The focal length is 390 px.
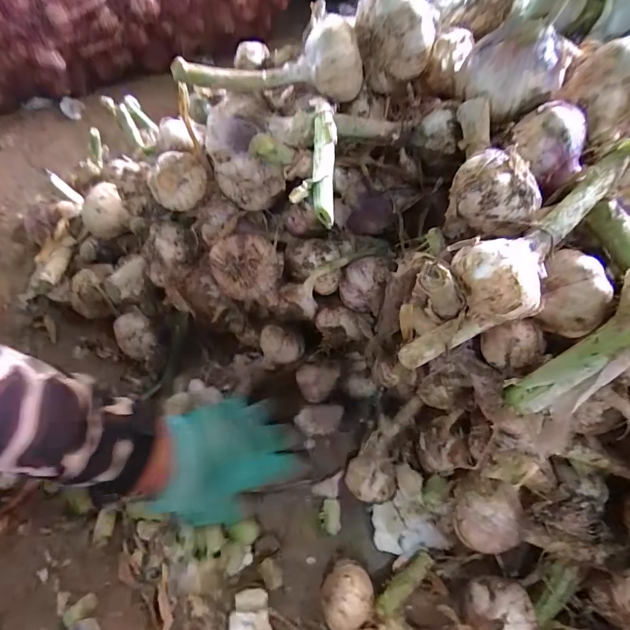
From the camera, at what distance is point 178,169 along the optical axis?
0.329 metres

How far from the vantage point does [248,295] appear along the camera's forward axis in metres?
0.331

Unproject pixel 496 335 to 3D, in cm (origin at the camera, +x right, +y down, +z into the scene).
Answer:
(10.7, 1.2, 23.0)

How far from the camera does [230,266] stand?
12.26 inches

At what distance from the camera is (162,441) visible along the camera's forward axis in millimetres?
295

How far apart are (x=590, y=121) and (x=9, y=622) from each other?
0.566 metres

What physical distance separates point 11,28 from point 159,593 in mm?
843

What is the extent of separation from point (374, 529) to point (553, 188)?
298 mm

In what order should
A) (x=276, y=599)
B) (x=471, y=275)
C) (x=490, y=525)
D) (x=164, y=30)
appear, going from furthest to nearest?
(x=164, y=30) → (x=276, y=599) → (x=490, y=525) → (x=471, y=275)

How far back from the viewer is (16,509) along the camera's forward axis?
0.370 m

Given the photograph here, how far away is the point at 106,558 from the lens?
34.1cm

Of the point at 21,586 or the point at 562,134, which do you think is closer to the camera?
the point at 562,134

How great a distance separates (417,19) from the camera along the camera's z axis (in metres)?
0.237

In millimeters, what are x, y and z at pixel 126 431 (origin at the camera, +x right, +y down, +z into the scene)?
(-129, 80, 269)

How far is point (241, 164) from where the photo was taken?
0.968ft

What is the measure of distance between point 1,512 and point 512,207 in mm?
496

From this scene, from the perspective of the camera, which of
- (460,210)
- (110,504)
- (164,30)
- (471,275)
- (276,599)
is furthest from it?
(164,30)

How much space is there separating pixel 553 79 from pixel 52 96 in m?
0.830

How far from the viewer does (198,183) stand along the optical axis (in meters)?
0.337

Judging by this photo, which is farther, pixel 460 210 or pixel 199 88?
pixel 199 88

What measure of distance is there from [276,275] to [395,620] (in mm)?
285

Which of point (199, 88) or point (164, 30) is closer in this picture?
point (199, 88)

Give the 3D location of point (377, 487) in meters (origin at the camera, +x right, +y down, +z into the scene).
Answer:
(0.052, 0.144, 0.326)
